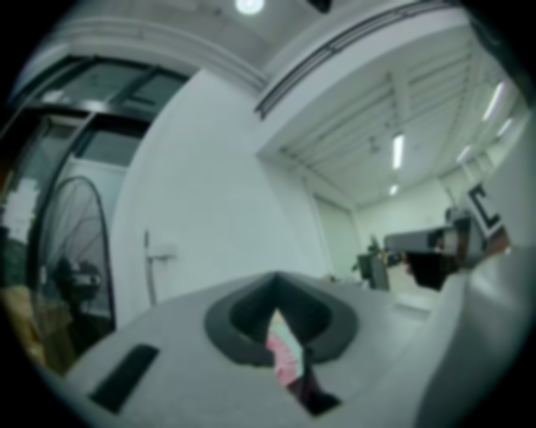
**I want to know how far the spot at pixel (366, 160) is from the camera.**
About 2.23 meters.

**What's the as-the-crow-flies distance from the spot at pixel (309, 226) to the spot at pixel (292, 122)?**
Looks like 1.39 meters.

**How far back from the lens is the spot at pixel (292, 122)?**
I'd estimate 1.17 meters.

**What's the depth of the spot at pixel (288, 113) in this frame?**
Roughly 1.16 meters from the viewpoint.

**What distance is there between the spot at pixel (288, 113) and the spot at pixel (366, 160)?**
I'd say 2.14 meters.

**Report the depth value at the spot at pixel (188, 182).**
Looks like 0.85 meters.

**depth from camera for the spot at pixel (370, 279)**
Roughly 1.91 meters from the viewpoint.

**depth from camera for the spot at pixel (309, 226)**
The camera is 1.85 meters from the spot at pixel (309, 226).

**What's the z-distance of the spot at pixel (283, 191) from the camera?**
That's 1.69 meters.

